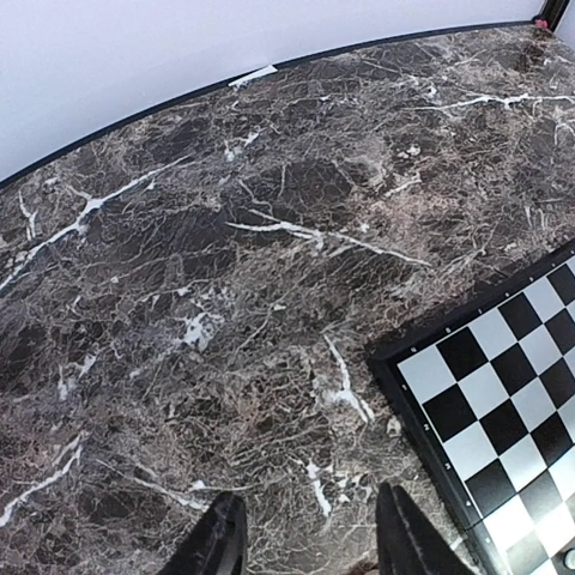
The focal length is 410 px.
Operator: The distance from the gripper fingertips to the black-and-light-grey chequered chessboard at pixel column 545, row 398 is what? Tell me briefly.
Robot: The gap is 256mm.
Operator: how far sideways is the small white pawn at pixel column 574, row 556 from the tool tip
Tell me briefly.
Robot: Around 199mm right.
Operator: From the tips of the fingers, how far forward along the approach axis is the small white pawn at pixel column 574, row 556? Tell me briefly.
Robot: About 53mm along the axis.
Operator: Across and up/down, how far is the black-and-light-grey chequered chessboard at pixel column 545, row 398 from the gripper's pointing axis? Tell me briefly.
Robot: Move the gripper 182mm right and 98mm down.
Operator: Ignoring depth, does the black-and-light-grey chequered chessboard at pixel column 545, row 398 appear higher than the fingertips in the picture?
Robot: Yes.
